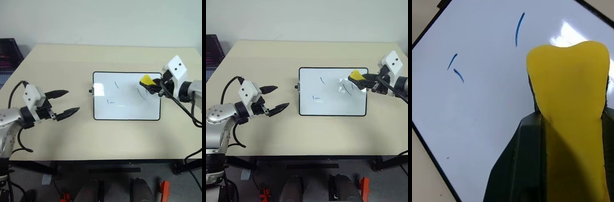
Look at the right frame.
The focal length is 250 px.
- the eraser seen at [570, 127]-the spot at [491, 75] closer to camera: the eraser seen at [570, 127]
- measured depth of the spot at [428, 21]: 31.3 cm
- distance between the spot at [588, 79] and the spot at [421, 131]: 21.5 cm
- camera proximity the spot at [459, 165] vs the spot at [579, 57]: the spot at [579, 57]
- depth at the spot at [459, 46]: 26.1 cm
